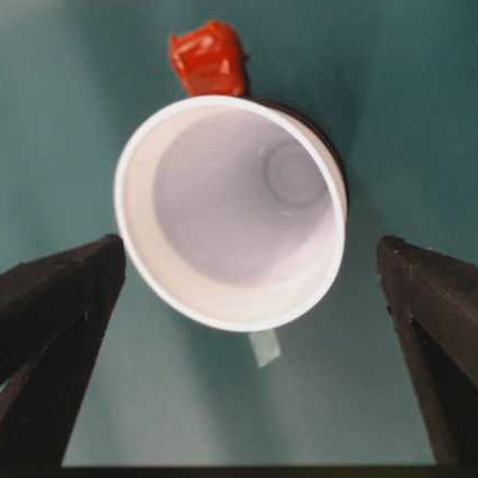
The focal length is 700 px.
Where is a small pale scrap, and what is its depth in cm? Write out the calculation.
Pixel: (265, 348)
Edges: (252, 351), (279, 343)
Apparent span = √((279 − 252)² + (351 − 343)²) = 28 px
Actual span ≈ 1.3 cm
Distance from the camera = focal length × actual span ÷ apparent span = 700 × 1.3 ÷ 28 = 32.5 cm
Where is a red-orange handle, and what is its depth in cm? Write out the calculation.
Pixel: (208, 58)
Edges: (172, 62), (245, 57)
Apparent span = √((245 − 172)² + (62 − 57)²) = 73 px
Actual span ≈ 2.6 cm
Distance from the camera = focal length × actual span ÷ apparent span = 700 × 2.6 ÷ 73 = 24.9 cm
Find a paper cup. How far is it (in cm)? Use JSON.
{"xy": [230, 208], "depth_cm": 28.5}
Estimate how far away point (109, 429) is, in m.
0.348
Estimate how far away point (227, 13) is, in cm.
29.8
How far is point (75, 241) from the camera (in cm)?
32.7
